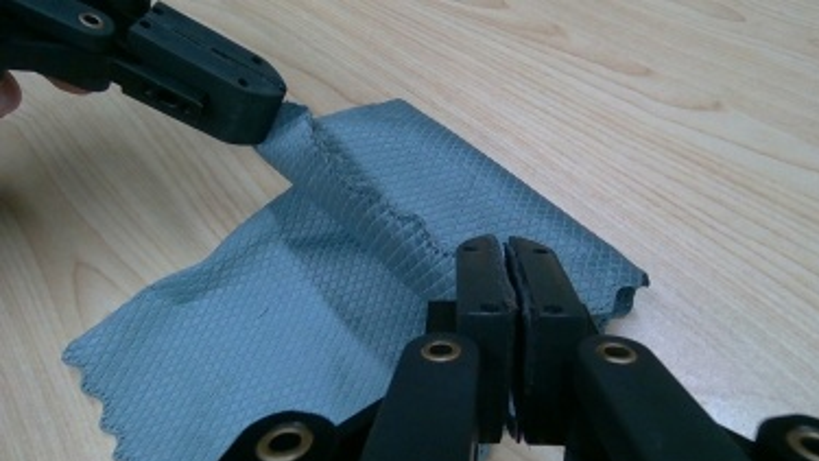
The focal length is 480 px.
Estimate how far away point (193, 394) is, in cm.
15.0
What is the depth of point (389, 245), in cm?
12.1
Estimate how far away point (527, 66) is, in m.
0.216
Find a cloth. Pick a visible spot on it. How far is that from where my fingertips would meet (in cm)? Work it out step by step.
Where the fingertips would meet: pixel (499, 289), depth ~ 11.2 cm
Cloth: pixel (271, 333), depth ~ 15.8 cm
Forward = object depth - fingertip depth = 15.8 - 11.2 = 4.6 cm
Right of the fingertips ~ -7.2 cm
Down from the fingertips ~ 1.7 cm
Straight-line distance = sqrt(forward**2 + right**2 + down**2) = sqrt(4.6**2 + (-7.2)**2 + 1.7**2) = 8.7 cm
